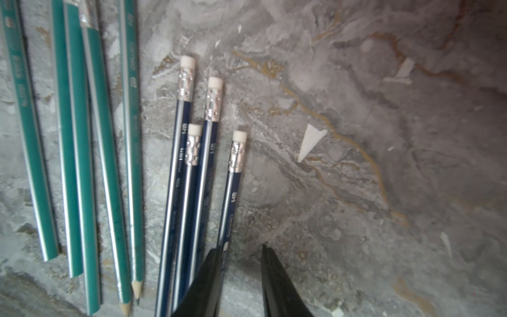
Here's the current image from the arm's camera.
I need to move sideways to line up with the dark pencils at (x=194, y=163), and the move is 1.1 inches left.
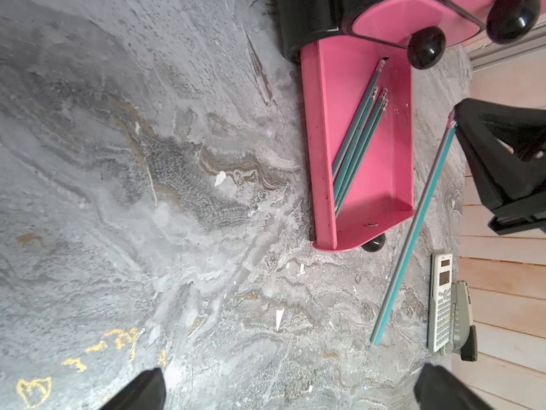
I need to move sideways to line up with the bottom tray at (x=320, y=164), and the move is 1.0 inches right.
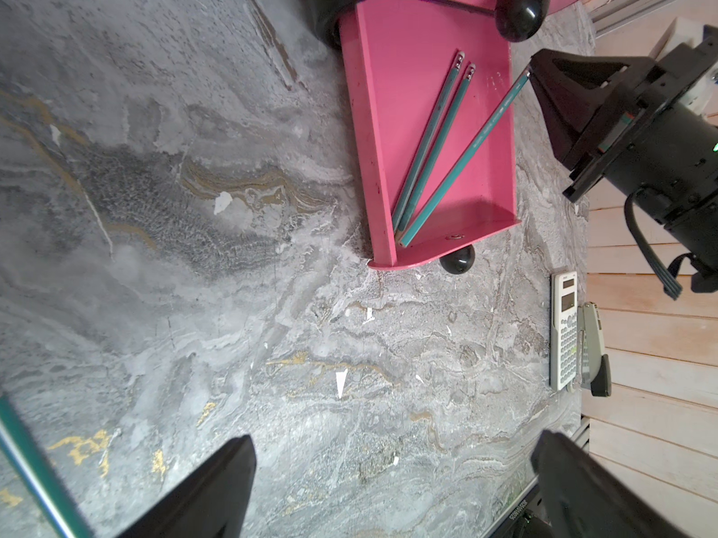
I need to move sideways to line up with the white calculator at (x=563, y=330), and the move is 10.1 inches right.
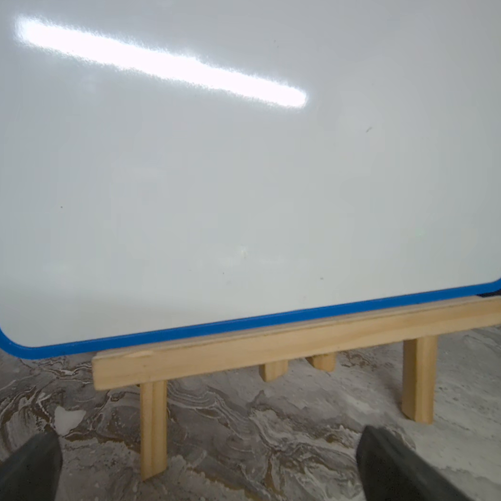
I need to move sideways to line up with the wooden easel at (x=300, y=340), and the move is 1.8 inches right.
